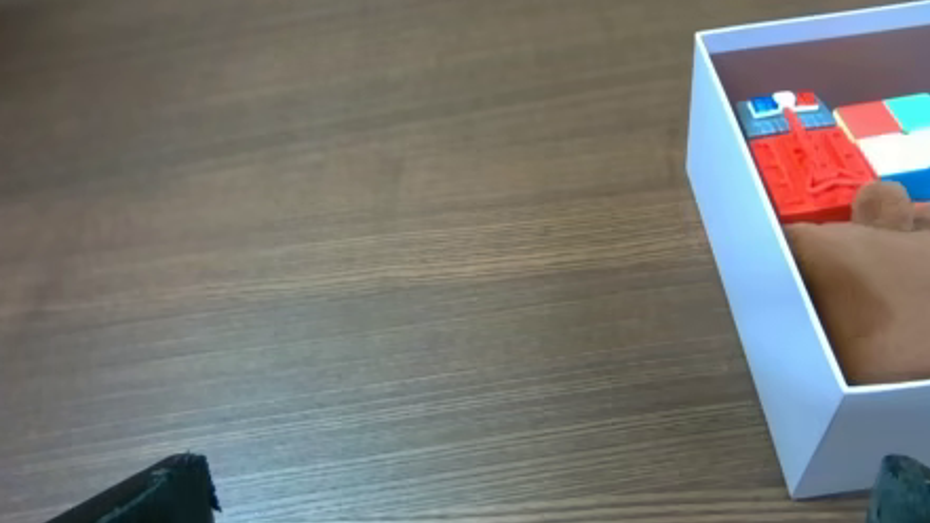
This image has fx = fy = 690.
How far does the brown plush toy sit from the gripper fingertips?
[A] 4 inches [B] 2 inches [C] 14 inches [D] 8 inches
D
